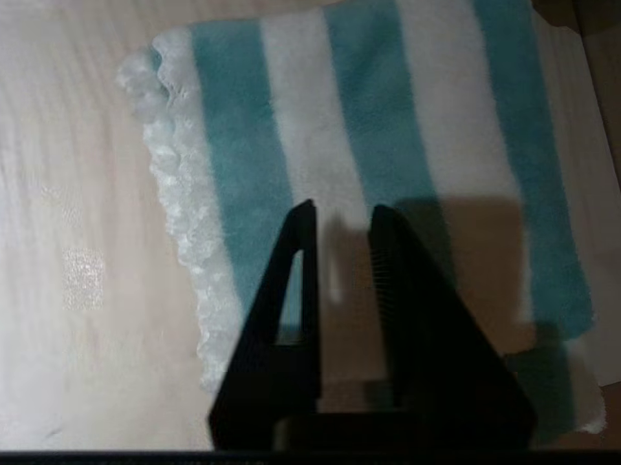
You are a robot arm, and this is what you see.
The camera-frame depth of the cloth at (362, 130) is 17 cm.
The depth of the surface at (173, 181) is 19 cm.
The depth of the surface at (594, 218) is 23 cm.
